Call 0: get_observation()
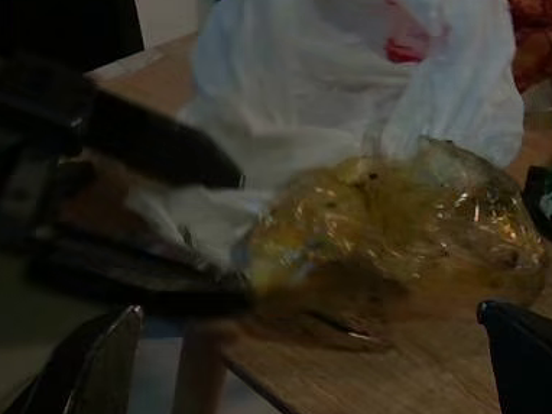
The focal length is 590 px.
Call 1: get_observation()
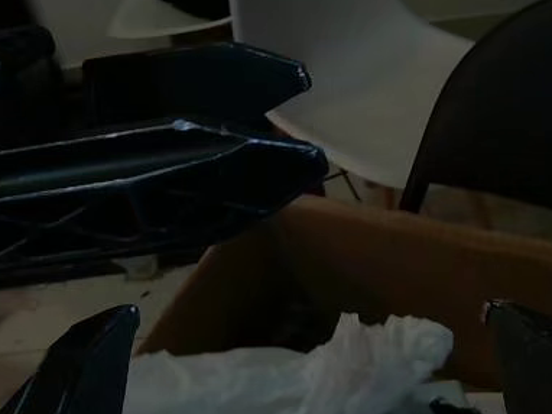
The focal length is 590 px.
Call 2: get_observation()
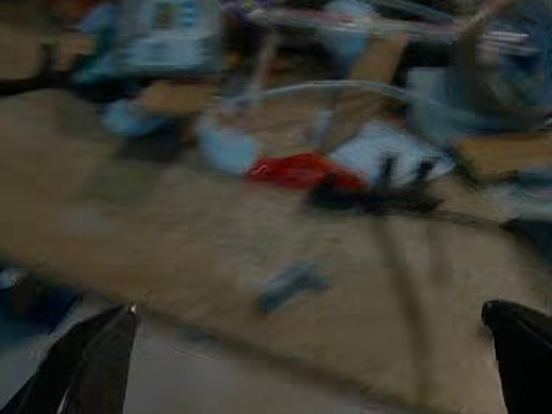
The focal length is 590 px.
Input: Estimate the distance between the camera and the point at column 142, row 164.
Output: 0.345 m
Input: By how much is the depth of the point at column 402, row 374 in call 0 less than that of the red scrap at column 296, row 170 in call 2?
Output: 0.131 m
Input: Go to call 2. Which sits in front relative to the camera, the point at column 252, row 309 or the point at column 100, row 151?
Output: the point at column 252, row 309
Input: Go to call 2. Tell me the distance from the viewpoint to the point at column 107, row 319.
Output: 0.091 m
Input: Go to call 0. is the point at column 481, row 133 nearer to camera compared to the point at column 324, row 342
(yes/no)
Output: no
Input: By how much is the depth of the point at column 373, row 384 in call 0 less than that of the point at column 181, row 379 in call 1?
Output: 0.133 m
